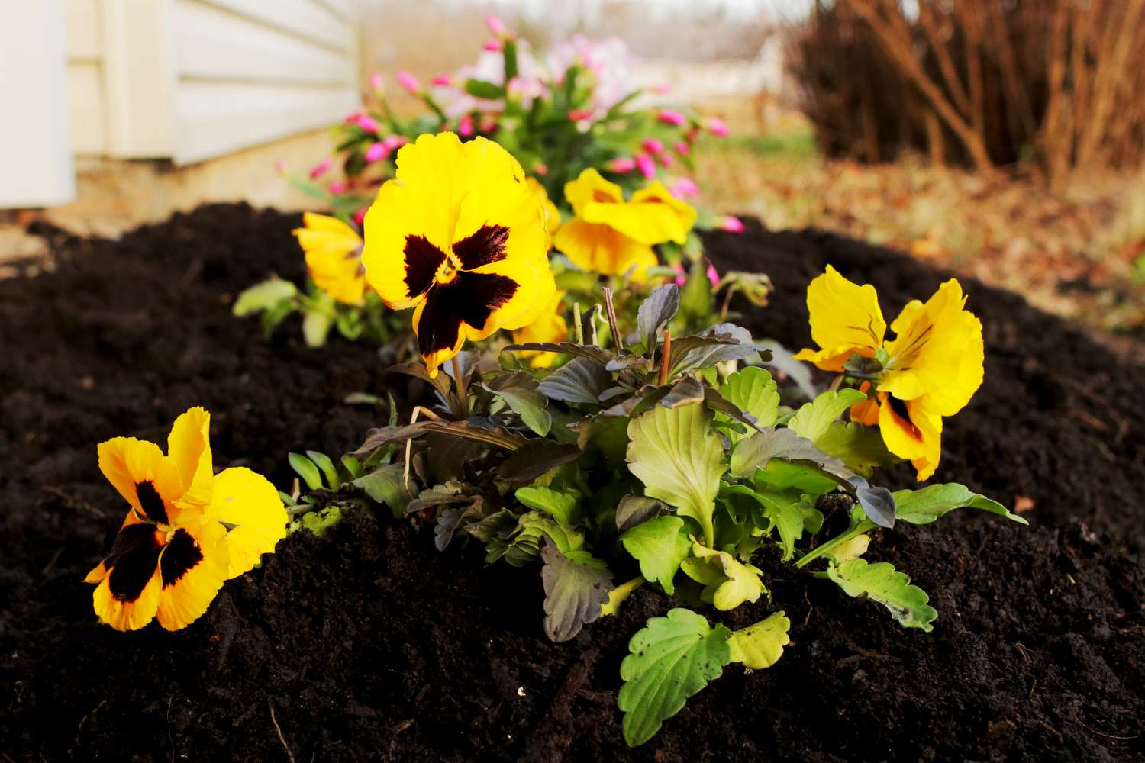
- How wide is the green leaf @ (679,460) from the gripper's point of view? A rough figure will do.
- About 1 inch
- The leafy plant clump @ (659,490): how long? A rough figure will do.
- About 8 inches
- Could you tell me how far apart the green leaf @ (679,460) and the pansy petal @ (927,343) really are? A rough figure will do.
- About 3 inches
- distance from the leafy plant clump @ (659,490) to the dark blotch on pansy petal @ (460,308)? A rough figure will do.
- About 3 inches
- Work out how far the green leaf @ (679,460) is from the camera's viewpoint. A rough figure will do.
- About 18 inches
